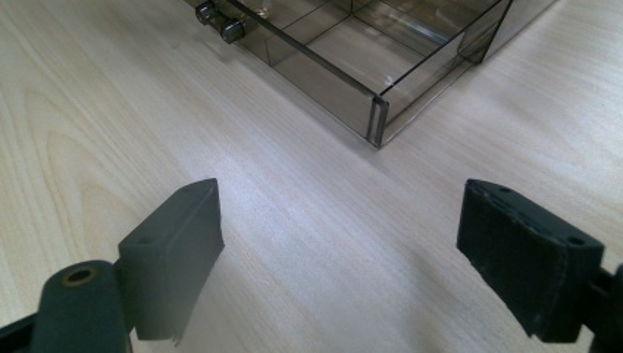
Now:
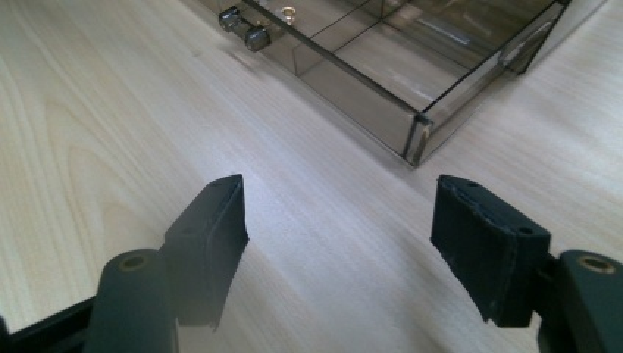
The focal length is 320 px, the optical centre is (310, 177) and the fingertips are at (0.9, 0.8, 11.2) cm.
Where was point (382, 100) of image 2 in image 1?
[347, 86]
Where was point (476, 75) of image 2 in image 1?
[433, 63]
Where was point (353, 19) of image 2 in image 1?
[323, 13]
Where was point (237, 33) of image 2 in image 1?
[213, 25]
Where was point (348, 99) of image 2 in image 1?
[317, 86]
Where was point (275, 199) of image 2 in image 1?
[246, 178]
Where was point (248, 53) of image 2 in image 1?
[224, 44]
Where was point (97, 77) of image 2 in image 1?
[76, 66]
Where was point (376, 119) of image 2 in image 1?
[342, 104]
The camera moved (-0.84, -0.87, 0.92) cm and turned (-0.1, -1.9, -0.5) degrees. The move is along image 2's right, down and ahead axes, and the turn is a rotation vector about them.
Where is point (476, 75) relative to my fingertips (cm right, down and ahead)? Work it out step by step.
In image 1: (433, 63)
Lens distortion: small
With the camera's turn undone = (433, 63) rotated by (0.1, 1.9, 0.5) degrees = (446, 62)
Parallax in x = 446 - 476 = -30 px
Pixels from centre = 446 - 310 = 136 px
Depth = (focal length * move right - pixels from centre * move ahead) / parallax = (320 * (-0.84) - 136 * 0.92) / (-30) = (-268.8 - 125.12) / (-30) = -393.92 / (-30) = 13.1 cm
Right of the camera = (x - centre x) * depth / focal length = (476 - 310) * 13.1 / 320 = 6.8 cm
Down from the camera = (y - centre y) * depth / focal length = (75 - 177) * 13.1 / 320 = -4.2 cm
From the fingertips = (right, down, depth) - fingertips = (6.8, -4.2, 13.1) - (0.9, 0.8, 11.2) = (5.9, -5.0, 1.9) cm
Between the fingers? no
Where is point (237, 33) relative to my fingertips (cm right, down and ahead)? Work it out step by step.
In image 1: (213, 25)
Lens distortion: small
With the camera's turn undone = (213, 25) rotated by (0.1, 1.9, 0.5) degrees = (226, 25)
Parallax in x = 226 - 237 = -11 px
Pixels from centre = 226 - 310 = -84 px
Depth = (focal length * move right - pixels from centre * move ahead) / parallax = (320 * (-0.84) - (-84) * 0.92) / (-11) = (-268.8 - (-77.28)) / (-11) = -191.52 / (-11) = 17.4 cm
Right of the camera = (x - centre x) * depth / focal length = (237 - 310) * 17.4 / 320 = -4.0 cm
Down from the camera = (y - centre y) * depth / focal length = (33 - 177) * 17.4 / 320 = -7.8 cm
From the fingertips = (right, down, depth) - fingertips = (-4.0, -7.8, 17.4) - (0.9, 0.8, 11.2) = (-4.9, -8.6, 6.2) cm
Between the fingers? no
